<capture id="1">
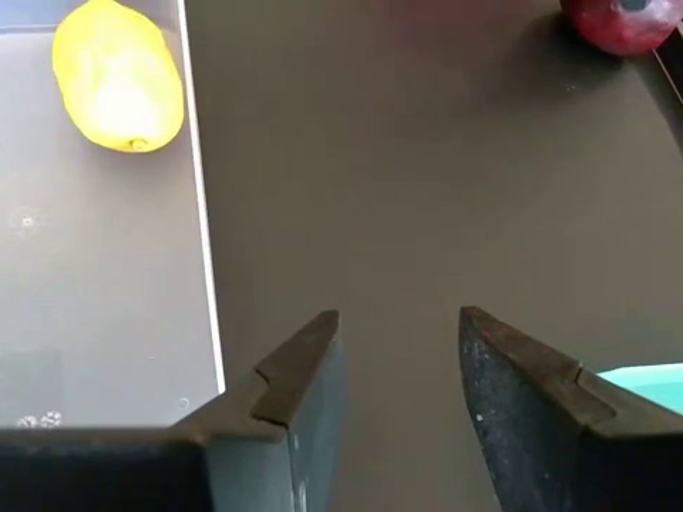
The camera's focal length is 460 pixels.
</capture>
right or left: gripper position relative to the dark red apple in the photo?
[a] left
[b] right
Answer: a
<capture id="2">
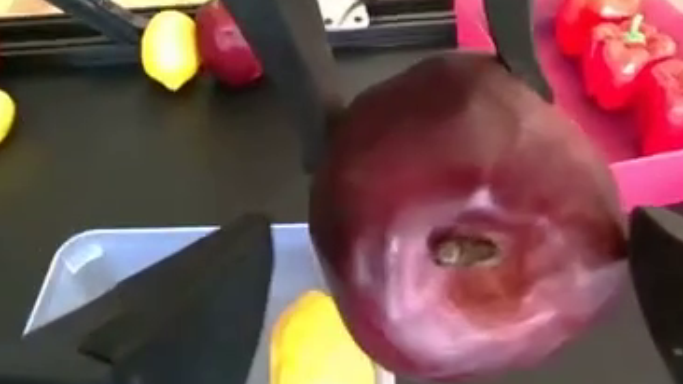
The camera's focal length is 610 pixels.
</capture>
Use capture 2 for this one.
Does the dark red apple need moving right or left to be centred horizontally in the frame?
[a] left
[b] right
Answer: a
